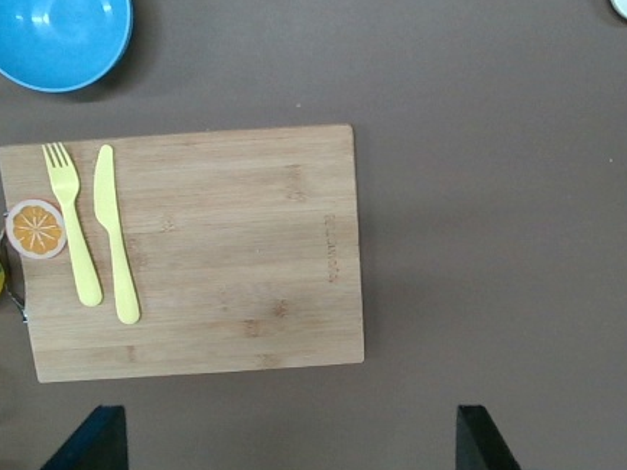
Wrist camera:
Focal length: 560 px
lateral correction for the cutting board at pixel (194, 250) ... left by 4.7 in
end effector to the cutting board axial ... 14.7 in
